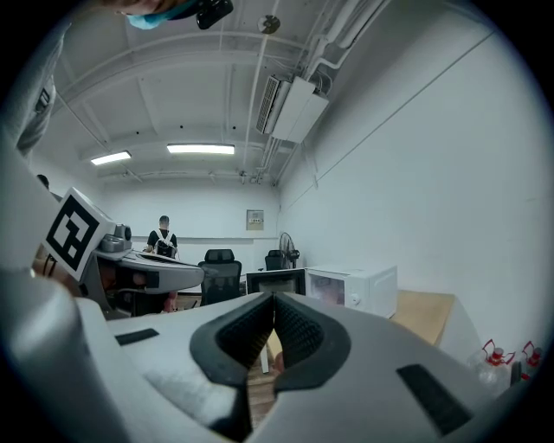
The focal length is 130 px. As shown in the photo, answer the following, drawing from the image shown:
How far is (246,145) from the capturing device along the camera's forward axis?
2.096 m

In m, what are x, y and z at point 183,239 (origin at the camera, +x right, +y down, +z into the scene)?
(-2.293, 0.344, 2.822)

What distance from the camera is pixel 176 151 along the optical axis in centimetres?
179.9

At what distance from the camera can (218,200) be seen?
3169 mm

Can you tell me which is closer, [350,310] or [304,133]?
[350,310]

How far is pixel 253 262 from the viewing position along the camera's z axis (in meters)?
3.143

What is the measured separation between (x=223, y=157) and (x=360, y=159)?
2.780 metres

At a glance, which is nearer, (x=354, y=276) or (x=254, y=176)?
(x=354, y=276)

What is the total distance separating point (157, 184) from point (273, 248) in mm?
3715

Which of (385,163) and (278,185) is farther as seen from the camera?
(278,185)

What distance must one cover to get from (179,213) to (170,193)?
2.117 feet

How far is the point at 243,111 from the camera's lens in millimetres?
1761

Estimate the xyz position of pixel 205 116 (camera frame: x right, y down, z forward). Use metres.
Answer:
(-1.266, -1.933, 1.749)

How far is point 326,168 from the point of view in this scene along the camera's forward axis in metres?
1.661

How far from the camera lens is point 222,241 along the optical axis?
10.023 feet

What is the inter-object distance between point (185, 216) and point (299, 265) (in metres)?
2.930

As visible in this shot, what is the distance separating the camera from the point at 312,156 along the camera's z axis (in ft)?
6.539

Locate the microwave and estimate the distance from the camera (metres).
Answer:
(353, 290), 0.410 metres
